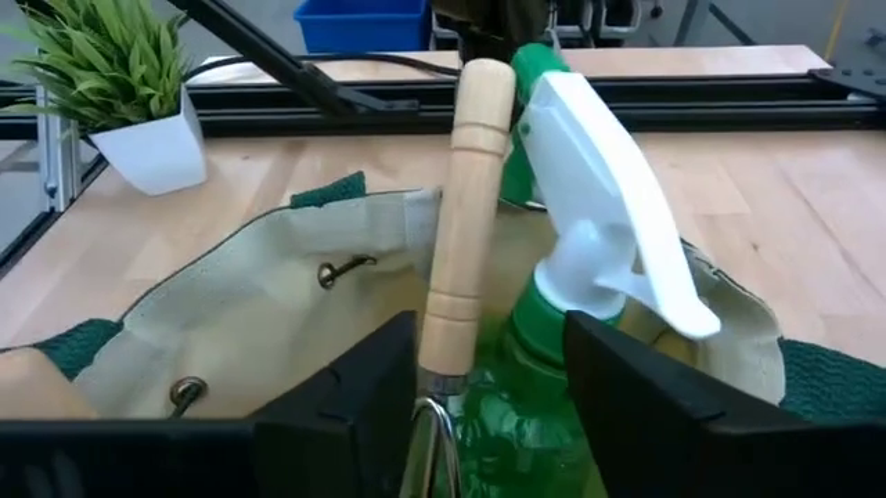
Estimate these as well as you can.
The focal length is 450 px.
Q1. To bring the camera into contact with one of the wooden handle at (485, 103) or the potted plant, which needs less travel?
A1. the wooden handle

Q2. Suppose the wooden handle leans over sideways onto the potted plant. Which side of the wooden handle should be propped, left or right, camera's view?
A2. left

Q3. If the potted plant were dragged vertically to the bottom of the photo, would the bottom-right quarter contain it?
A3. no

